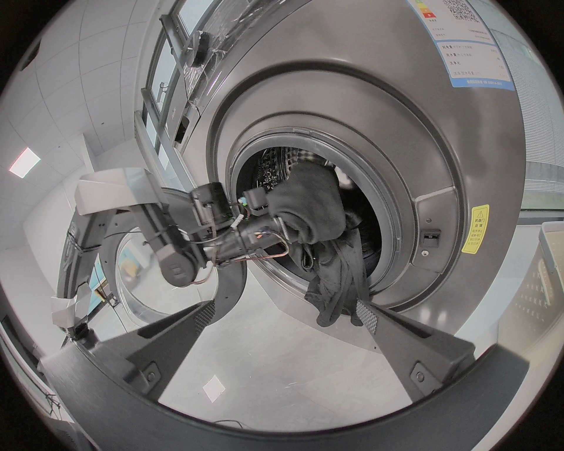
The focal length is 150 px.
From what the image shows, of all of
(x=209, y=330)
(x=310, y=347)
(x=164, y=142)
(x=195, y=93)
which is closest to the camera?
(x=195, y=93)

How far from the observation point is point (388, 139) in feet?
0.335

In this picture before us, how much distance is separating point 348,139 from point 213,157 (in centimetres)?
25.6

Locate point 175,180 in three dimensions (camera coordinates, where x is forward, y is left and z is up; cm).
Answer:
(227.0, 184.1, 76.2)

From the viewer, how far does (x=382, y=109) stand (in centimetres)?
9.0

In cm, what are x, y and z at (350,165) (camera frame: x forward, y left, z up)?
(13.5, -6.7, 5.7)

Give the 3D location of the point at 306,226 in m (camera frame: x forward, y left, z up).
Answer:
(0.170, -0.028, -0.002)

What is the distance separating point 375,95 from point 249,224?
0.675ft

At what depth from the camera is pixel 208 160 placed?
0.949 feet

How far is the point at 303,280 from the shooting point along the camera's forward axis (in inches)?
13.47

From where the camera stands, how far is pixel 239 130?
199 millimetres

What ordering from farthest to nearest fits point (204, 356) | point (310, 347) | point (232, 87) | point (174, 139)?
point (204, 356) > point (310, 347) > point (174, 139) > point (232, 87)

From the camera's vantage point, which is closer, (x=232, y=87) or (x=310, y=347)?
(x=232, y=87)

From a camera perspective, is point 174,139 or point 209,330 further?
point 209,330

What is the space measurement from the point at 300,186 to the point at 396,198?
0.101 metres

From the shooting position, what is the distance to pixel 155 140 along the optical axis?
1.979 metres

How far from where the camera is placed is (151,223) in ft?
0.568

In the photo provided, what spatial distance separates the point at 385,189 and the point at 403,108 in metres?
0.073

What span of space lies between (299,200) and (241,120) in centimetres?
14.2

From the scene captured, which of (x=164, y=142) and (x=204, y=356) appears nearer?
(x=204, y=356)

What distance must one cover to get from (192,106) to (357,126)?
268 mm

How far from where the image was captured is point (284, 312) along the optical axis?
631 millimetres

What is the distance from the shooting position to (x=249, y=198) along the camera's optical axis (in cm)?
22.2
